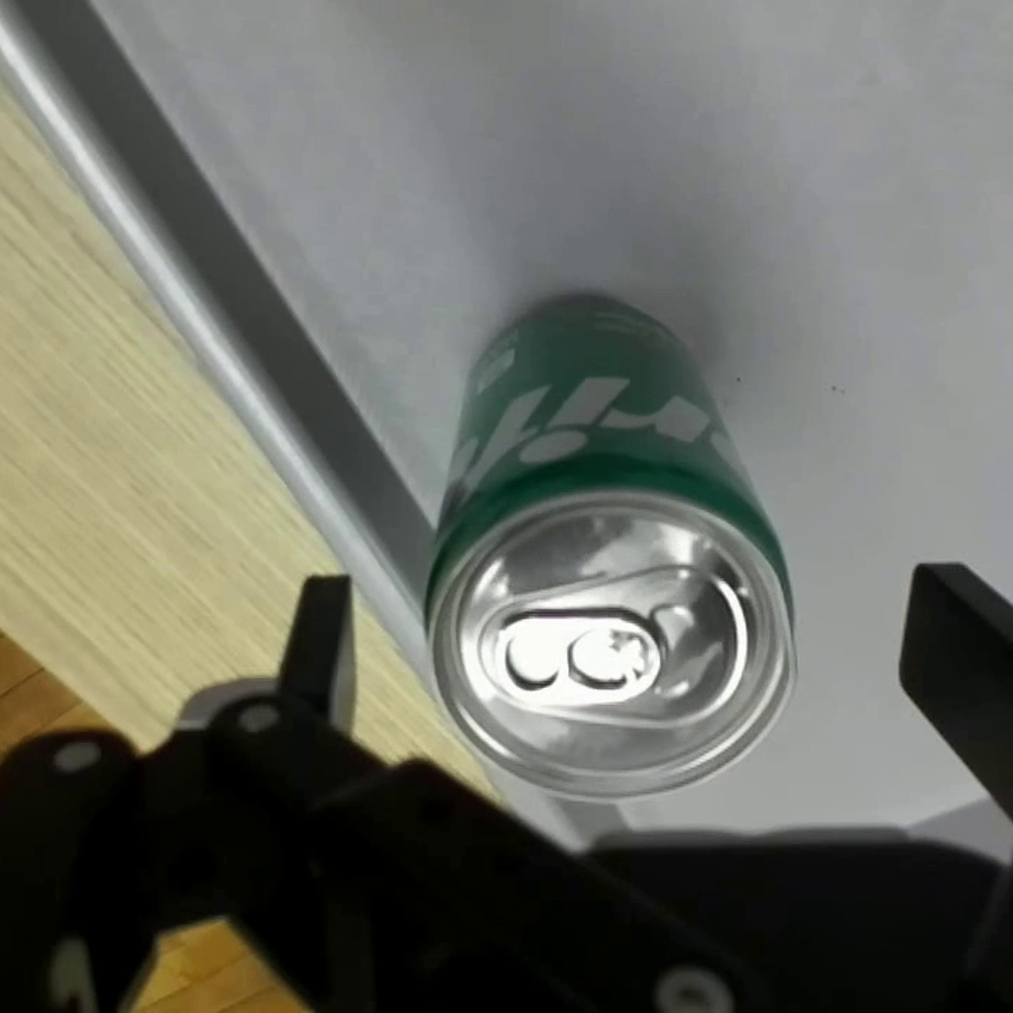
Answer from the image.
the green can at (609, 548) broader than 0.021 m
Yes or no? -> yes
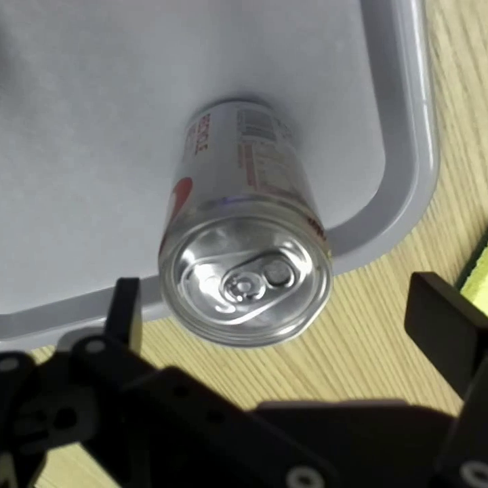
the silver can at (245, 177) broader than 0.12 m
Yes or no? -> no
